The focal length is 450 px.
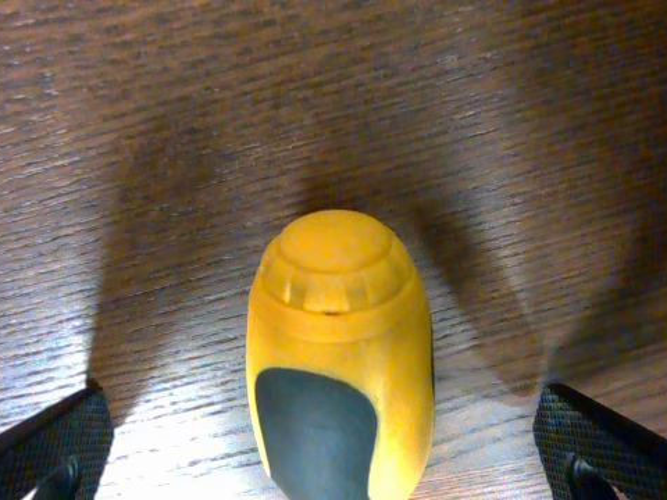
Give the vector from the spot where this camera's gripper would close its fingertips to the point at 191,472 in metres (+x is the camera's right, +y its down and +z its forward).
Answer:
(-0.031, 0.019, 0.010)

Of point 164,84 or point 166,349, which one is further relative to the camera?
point 166,349

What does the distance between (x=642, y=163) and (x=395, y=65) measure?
0.155 feet

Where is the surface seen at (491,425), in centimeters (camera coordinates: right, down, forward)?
(3.6, 4.1, 10.4)

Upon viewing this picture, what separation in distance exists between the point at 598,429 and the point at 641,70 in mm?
59

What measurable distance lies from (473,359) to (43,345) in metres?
0.088

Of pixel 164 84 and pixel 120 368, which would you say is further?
pixel 120 368

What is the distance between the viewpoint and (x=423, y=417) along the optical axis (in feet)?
0.219

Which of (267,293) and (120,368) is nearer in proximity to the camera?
(267,293)

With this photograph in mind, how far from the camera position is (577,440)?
0.081m

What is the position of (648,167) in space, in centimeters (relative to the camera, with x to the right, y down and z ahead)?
(5.5, -1.5, 8.0)

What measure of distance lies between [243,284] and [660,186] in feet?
0.256

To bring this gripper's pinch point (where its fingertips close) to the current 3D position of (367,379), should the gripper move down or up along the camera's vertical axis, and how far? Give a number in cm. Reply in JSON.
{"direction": "up", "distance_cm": 1.7}

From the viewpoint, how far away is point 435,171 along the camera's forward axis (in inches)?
3.07

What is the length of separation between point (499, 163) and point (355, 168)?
25 millimetres

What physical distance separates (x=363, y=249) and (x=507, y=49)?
4.0 cm

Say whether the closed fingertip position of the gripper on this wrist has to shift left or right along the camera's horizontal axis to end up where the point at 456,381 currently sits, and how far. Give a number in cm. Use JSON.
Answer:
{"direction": "right", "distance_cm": 2.9}

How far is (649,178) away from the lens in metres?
0.080

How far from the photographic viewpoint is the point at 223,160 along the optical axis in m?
0.075

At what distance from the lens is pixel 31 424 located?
0.074 m

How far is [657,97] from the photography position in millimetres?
75

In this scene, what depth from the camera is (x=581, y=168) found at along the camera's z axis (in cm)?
7.9

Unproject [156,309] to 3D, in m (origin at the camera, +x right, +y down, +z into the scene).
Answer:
(-0.034, 0.011, 0.087)

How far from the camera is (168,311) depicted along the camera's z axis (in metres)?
0.087

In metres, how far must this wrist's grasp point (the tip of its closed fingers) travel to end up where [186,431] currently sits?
0.032
